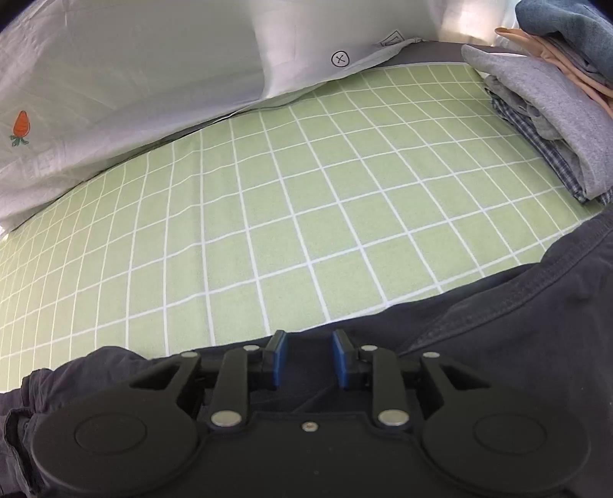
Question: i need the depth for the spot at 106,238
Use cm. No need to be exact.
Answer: The camera is 25 centimeters from the spot at 106,238.

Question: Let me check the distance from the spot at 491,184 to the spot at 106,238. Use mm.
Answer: Around 416 millimeters, point to point.

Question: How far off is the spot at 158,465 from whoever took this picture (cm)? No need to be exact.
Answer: It's roughly 4 centimeters from the lens.

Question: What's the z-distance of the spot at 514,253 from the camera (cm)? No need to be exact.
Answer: 20 centimeters.

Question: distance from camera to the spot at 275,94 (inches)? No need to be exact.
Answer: Approximately 13 inches.

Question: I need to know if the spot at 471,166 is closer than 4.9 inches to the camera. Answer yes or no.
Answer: no

